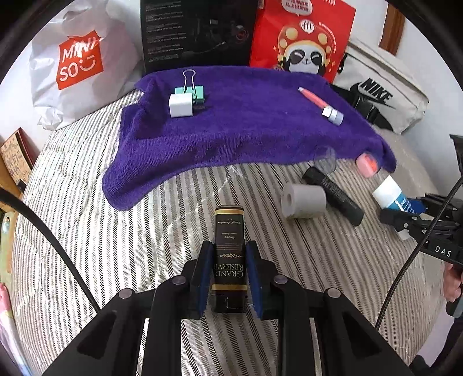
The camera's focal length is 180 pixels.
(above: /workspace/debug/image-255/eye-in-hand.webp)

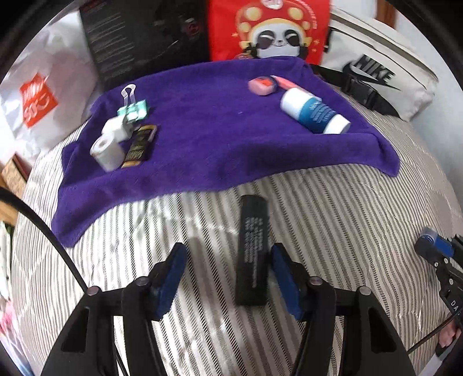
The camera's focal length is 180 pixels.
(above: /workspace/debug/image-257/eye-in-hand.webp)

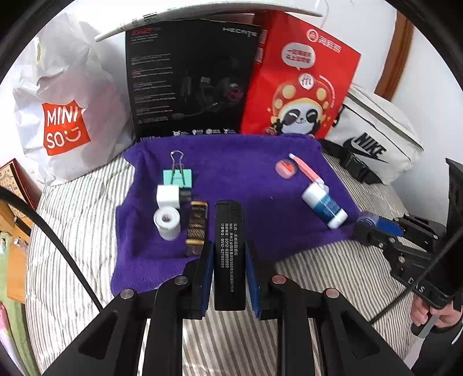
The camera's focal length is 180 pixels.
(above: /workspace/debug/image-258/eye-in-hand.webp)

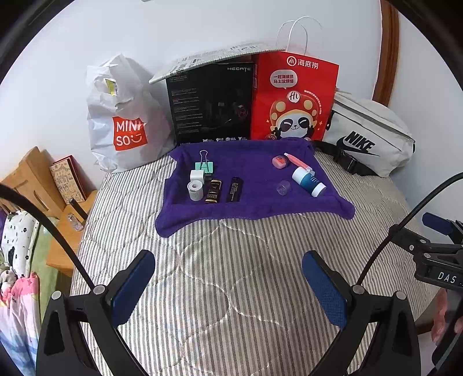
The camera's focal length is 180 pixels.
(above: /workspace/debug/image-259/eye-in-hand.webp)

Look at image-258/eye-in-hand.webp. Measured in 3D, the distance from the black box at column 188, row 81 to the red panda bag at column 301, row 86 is 20.6 cm.
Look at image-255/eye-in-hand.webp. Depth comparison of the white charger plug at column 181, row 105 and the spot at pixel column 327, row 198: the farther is the white charger plug at column 181, row 105.
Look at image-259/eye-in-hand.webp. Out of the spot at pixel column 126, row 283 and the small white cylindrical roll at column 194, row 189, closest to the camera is the spot at pixel column 126, row 283.
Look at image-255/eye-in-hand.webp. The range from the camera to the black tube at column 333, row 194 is 15.5 cm.
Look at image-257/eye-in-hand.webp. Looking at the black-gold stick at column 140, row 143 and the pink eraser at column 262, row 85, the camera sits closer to the black-gold stick.
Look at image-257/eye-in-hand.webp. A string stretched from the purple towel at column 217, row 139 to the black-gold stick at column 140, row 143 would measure 8.0 cm.
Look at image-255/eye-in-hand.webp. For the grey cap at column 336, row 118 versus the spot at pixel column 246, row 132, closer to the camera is the spot at pixel column 246, row 132.
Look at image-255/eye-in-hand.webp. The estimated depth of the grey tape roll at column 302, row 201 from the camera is 12.9 cm.
